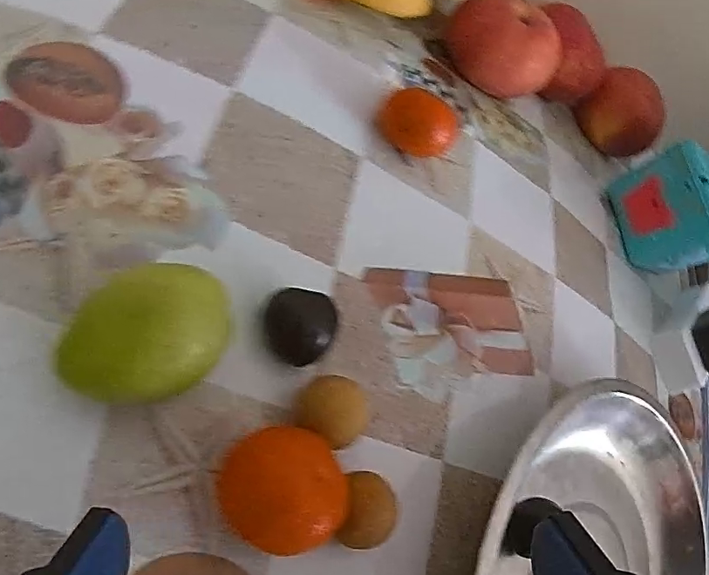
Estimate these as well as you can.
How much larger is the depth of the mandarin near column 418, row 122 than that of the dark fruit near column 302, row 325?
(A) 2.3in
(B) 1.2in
(A) 2.3in
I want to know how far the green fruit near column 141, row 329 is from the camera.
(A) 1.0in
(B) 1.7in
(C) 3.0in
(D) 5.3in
(D) 5.3in
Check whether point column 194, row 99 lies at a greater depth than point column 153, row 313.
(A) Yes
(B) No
(A) Yes
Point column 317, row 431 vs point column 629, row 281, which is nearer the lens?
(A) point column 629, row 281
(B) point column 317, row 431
(B) point column 317, row 431
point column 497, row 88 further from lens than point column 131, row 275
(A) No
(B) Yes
(B) Yes
